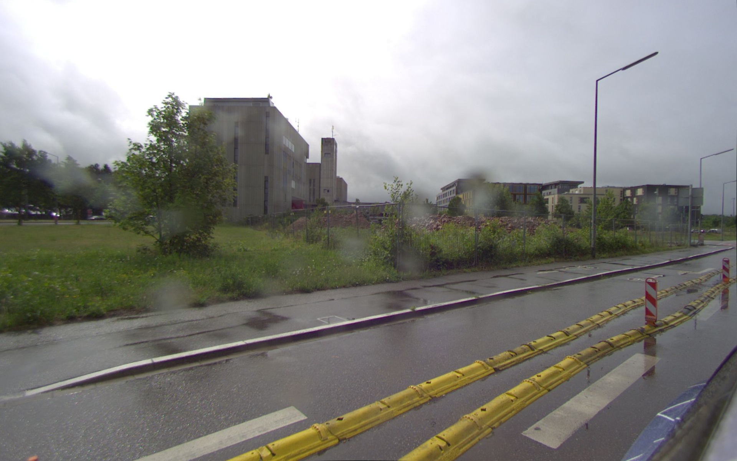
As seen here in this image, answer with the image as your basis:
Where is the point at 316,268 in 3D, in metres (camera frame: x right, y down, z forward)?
(-1.26, 1.11, 10.27)

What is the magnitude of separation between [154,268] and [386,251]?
19.8ft

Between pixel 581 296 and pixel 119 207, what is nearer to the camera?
pixel 581 296

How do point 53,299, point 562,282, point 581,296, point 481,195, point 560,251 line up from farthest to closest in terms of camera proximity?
1. point 481,195
2. point 560,251
3. point 562,282
4. point 581,296
5. point 53,299

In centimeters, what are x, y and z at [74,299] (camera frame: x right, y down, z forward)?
(-438, 106, 578)

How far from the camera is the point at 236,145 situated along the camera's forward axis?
7705 centimetres

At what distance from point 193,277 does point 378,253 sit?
5209 millimetres

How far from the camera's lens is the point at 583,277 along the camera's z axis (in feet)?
37.3

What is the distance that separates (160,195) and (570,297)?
40.8 ft

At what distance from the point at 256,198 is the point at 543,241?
222 feet

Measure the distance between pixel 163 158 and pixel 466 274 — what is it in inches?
386

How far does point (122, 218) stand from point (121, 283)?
5699 millimetres

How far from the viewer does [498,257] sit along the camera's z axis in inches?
535

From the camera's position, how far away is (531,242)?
15809 mm

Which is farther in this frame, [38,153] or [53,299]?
[38,153]

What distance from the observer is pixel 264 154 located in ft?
252

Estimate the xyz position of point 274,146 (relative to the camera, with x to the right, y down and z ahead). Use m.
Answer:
(-18.03, -15.46, 77.06)

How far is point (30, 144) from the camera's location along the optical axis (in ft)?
159

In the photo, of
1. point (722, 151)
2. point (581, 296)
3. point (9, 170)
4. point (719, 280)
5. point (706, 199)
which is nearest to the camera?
point (581, 296)

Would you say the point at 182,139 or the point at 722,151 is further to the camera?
the point at 722,151

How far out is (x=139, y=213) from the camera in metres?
12.3

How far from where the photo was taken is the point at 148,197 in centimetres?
1244

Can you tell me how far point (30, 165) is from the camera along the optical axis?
155 ft
